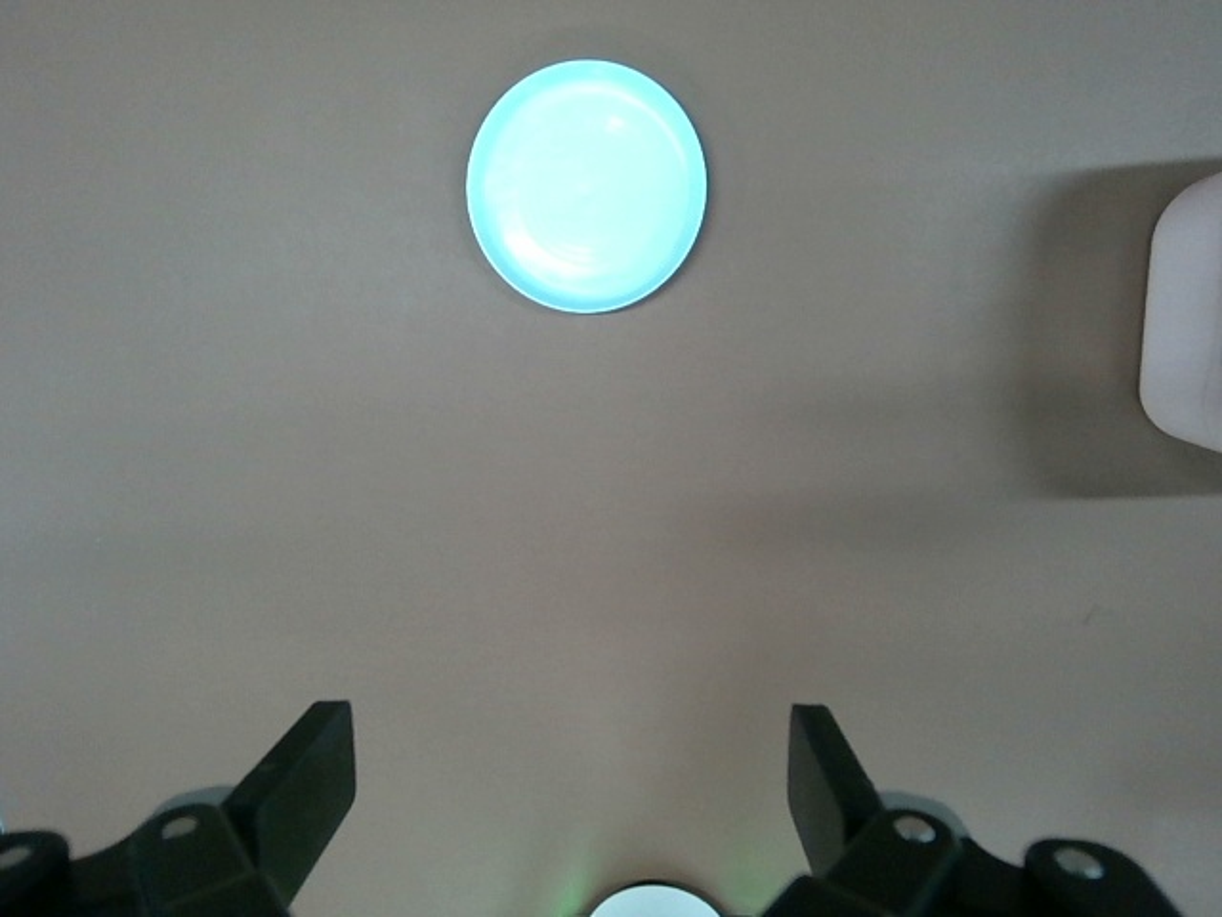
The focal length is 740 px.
<question>How wide should I open the fingers to get around the blue plate located at (587,180), in cm?</question>
<answer>Around 18 centimetres</answer>
<question>What is the depth value of the blue plate located at (587,180), in cm?</question>
<answer>Around 58 centimetres</answer>
